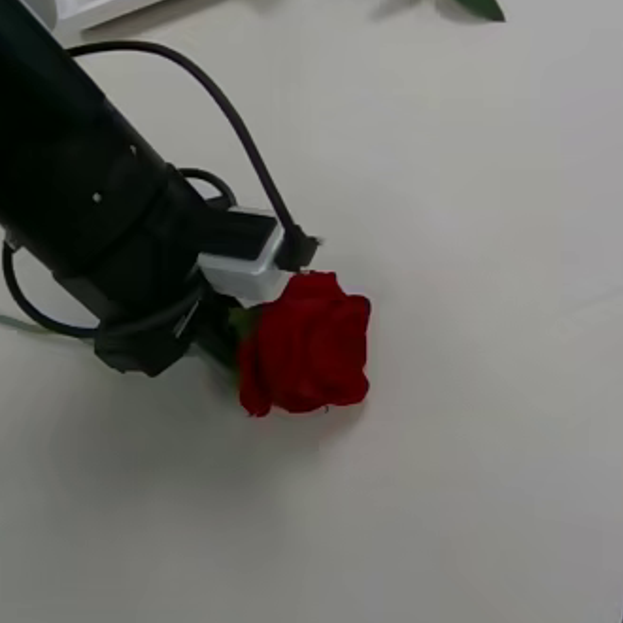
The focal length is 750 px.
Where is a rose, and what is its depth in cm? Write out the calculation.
Location: (316, 346)
Edge pixels: (240, 344), (365, 344)
Size in the image = 365 − 240 = 125 px
Physical size ≈ 7.2 cm
Distance = focal length × physical size / size in the image = 750 × 7.2 / 125 = 43.2 cm
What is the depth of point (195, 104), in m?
0.668
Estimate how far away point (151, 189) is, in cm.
39.4
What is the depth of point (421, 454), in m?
0.413
